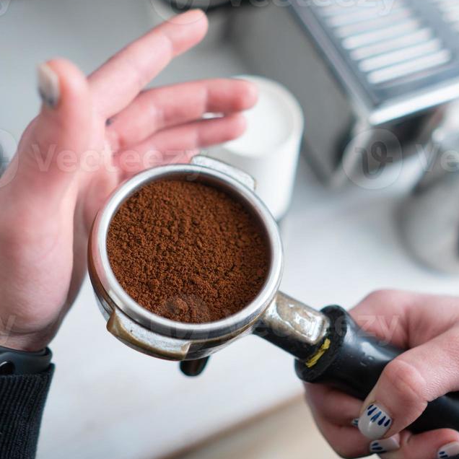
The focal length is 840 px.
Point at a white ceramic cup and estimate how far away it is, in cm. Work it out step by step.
Pixel: (268, 144)
Endpoints: (268, 79), (270, 213)
Size in pixels = sqrt((270 - 268)^2 + (213 - 79)^2) = 134 px
Physical size: about 7.7 cm
Depth = focal length * physical size / size in pixels = 840 * 7.7 / 134 = 48.3 cm
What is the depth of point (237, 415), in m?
0.492
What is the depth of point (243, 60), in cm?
63.5
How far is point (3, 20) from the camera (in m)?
0.641
